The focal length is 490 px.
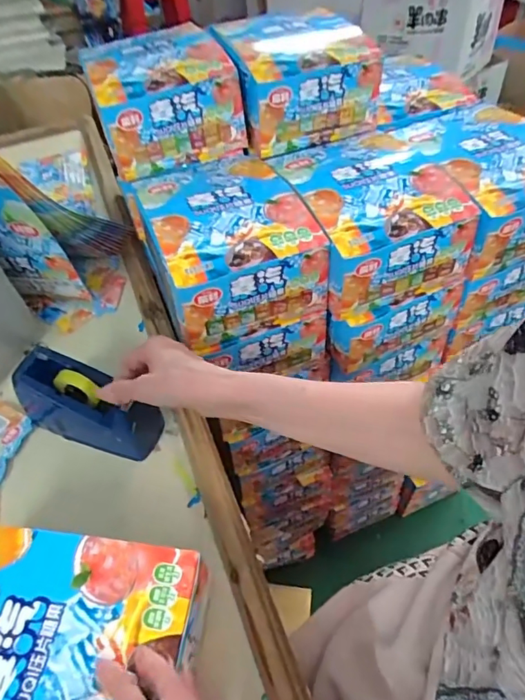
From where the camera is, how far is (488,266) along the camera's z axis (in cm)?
53.6

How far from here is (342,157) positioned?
21.95 inches

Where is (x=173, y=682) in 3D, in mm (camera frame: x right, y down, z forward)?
(-53, 197, 289)

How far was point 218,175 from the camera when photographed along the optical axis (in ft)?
1.796

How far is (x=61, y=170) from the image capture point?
83.2cm

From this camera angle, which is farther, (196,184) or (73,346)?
(73,346)

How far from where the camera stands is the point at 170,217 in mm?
483

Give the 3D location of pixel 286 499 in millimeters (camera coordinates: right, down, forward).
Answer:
(38, 240, 784)

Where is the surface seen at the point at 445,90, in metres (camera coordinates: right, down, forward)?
(0.242, -0.342, 0.644)

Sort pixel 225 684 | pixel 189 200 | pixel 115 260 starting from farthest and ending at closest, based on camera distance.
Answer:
pixel 115 260, pixel 189 200, pixel 225 684

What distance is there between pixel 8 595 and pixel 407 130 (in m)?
0.621

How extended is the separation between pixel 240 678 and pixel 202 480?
6.51 inches

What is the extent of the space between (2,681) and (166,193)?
1.443 ft

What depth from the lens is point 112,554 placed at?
34.7cm

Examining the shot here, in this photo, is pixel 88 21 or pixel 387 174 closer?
pixel 387 174

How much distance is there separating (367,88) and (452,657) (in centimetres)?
56.5

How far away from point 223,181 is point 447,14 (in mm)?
1338

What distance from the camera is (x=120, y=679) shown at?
0.295 metres

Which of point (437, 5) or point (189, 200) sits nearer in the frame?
point (189, 200)

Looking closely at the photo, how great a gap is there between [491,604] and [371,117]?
52.3 cm

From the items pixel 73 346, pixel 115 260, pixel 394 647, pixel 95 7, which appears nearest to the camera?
pixel 394 647

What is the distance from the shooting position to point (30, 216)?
497 millimetres

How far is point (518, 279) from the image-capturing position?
583 mm
